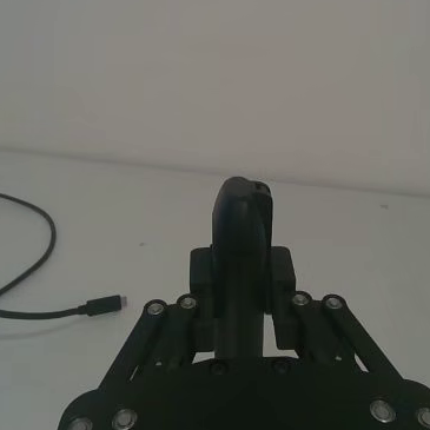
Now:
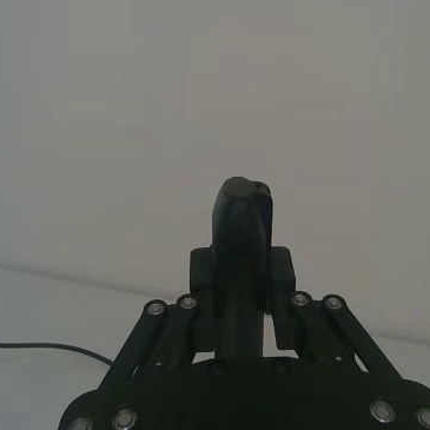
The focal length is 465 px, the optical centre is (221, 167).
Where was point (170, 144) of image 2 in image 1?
[74, 4]
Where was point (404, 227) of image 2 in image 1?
[280, 84]
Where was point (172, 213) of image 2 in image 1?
[78, 73]
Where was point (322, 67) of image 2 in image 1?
out of view
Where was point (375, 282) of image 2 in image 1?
[255, 132]
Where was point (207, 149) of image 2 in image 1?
[110, 10]
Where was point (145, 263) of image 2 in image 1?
[53, 122]
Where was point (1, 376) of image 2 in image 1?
out of view
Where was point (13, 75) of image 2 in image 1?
out of view
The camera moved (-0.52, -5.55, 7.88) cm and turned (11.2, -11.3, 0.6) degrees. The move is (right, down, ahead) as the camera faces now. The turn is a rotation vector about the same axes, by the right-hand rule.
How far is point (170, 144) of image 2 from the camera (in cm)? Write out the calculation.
In image 1: (74, 4)
Lens distortion: small
Without the rotation = (74, 4) rotated by (-11.2, 11.3, -0.6) degrees = (174, 106)
Shift in y = 106 - 144 = -38 px
Pixels from centre = 106 - 167 = -61 px
Depth = (focal length × move down - pixels from centre × move ahead) / shift = (465 × (-5.55) - (-61) × 7.88) / (-38) = (-2580.75 - (-480.68)) / (-38) = -2100.07 / (-38) = 55.3 cm
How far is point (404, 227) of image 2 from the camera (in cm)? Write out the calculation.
In image 1: (280, 84)
Lens distortion: small
Without the rotation = (280, 84) rotated by (-11.2, 11.3, -0.6) degrees = (375, 173)
Shift in y = 173 - 227 = -54 px
Pixels from centre = 173 - 167 = 6 px
Depth = (focal length × move down - pixels from centre × move ahead) / shift = (465 × (-5.55) - 6 × 7.88) / (-54) = (-2580.75 - 47.28) / (-54) = -2628.03 / (-54) = 48.7 cm
